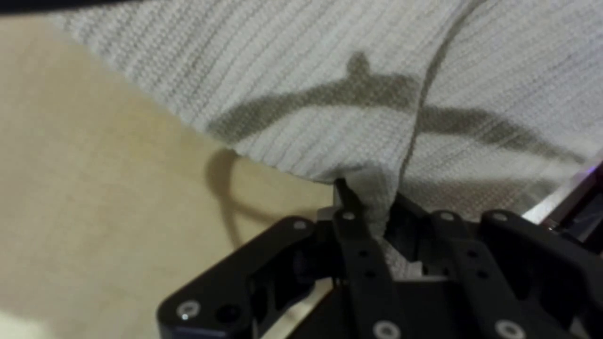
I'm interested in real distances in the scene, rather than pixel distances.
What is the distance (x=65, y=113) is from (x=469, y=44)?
0.561 ft

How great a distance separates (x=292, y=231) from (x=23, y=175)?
12.3 centimetres

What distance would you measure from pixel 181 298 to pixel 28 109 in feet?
0.37

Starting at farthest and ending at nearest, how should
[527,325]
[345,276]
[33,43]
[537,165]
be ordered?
[537,165] → [33,43] → [345,276] → [527,325]

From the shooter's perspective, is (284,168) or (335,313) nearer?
(335,313)

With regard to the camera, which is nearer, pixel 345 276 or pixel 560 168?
pixel 345 276

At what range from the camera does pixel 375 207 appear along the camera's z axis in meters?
0.15

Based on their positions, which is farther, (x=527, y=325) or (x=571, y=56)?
(x=571, y=56)

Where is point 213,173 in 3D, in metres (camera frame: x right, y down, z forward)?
(-0.042, 0.002, 0.161)

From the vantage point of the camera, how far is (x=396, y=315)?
0.07m

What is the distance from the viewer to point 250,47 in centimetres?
13.2

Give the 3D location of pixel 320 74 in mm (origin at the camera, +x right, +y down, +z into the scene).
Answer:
(7, -39, 139)

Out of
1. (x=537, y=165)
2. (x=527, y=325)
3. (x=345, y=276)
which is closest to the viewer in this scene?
(x=527, y=325)

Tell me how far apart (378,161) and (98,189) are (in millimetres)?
126

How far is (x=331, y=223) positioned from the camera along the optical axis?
0.429 feet

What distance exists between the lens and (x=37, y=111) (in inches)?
5.55

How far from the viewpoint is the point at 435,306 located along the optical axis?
8.6 cm

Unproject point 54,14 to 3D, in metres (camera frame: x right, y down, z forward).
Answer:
(-0.090, -0.057, 0.125)

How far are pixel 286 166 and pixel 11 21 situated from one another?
0.382 ft

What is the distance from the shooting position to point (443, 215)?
12.5cm

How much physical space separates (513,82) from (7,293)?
10.13 inches

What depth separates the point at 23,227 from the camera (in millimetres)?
159

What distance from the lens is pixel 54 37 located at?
0.432ft
